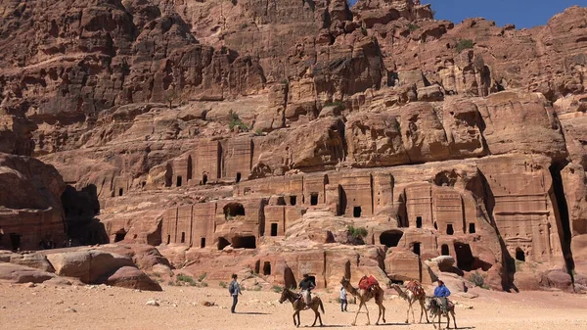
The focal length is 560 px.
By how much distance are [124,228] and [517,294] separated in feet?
127

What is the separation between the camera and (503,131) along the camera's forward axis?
53.4 m

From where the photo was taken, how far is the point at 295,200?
179 feet

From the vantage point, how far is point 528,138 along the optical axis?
51312mm

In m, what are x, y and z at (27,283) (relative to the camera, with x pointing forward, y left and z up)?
(22.55, 10.63, -4.74)

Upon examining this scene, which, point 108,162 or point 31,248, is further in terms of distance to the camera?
point 108,162

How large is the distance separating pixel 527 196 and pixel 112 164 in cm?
5058

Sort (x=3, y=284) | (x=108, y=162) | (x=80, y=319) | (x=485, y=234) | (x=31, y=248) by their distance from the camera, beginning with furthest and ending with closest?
(x=108, y=162), (x=31, y=248), (x=485, y=234), (x=3, y=284), (x=80, y=319)

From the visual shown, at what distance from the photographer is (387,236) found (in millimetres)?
48406

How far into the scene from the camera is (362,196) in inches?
2063

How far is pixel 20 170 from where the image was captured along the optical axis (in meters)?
60.3

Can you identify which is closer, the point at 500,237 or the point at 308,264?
the point at 308,264

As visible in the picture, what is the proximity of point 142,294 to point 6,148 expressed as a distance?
55358 millimetres

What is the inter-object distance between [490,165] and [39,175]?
48099mm

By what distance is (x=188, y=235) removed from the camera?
54.4 m

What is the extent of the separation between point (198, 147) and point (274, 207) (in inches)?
864

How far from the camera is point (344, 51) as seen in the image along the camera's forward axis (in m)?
77.0

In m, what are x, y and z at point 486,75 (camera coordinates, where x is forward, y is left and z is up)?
(77.94, -26.73, 12.32)

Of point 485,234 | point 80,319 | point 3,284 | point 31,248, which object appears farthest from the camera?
point 31,248

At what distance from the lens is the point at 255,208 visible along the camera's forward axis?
5103 centimetres

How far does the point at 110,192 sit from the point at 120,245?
86.4 ft

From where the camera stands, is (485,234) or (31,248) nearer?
(485,234)

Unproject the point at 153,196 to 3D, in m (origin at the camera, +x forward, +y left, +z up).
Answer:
(64.50, 16.08, -3.58)
